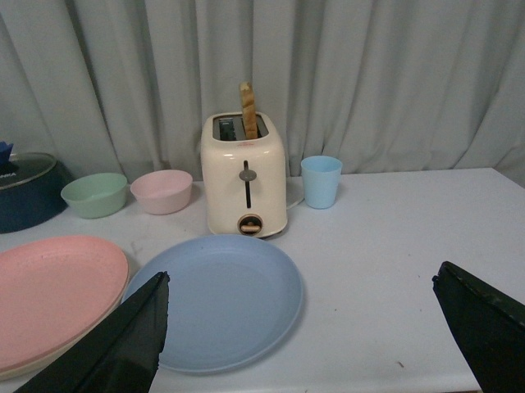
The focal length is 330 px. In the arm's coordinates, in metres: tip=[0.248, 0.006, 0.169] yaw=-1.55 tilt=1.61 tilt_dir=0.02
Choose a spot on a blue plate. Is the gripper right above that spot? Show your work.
Blue plate: at (218, 299)
Where the gripper would land: below the picture
Offset right in the picture ≈ -0.076 m
Offset up in the picture ≈ 0.245 m
Picture right, in the arm's axes = (cos(yaw), sin(yaw)) = (cos(-1.55), sin(-1.55)) = (0.021, -1.000)
Picture up, in the arm's axes = (-sin(yaw), cos(yaw)) = (1.000, 0.021)
Move = offset right × picture right + offset up × picture up = -0.076 × (0.021, -1.000) + 0.245 × (1.000, 0.021) = (0.243, 0.081) m
New position = tip + move = (0.248, 0.006) + (0.243, 0.081) = (0.491, 0.087) m
Length of the move = √(0.243² + 0.081²) = 0.256 m
Lined up (within 0.02 m)? 0.256 ≥ 0.02, so no
